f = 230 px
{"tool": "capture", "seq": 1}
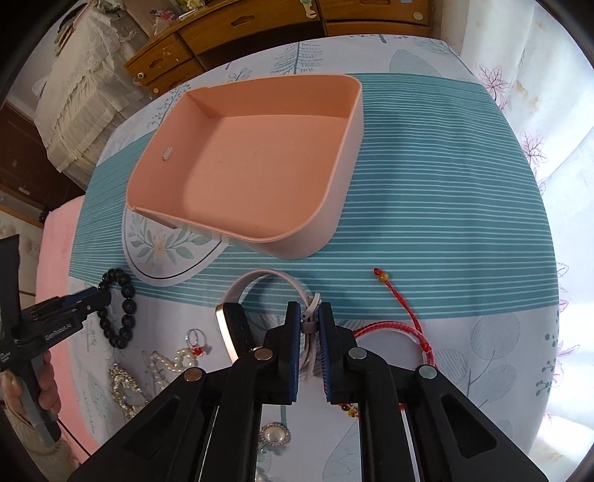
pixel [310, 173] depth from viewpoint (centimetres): 19.3
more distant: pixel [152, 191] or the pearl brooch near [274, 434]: pixel [152, 191]
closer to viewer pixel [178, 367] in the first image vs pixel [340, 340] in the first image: pixel [340, 340] in the first image
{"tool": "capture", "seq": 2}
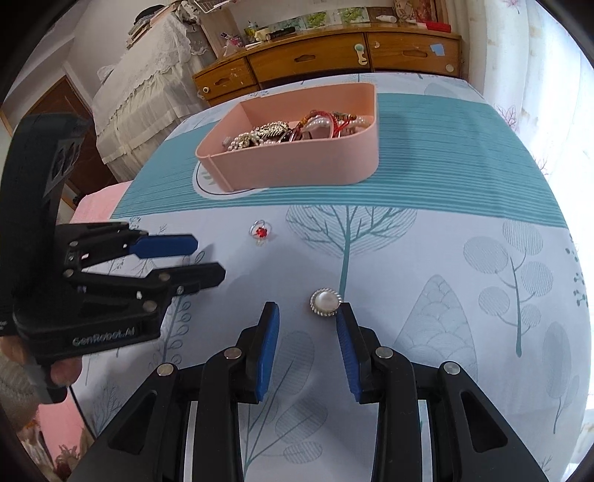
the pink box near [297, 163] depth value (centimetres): 19.1
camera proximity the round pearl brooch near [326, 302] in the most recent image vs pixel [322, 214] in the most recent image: round pearl brooch near [326, 302] in the most recent image
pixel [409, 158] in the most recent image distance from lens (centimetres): 20.0
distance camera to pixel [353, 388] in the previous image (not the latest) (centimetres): 6.7
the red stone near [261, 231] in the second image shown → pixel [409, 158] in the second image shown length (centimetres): 16.1
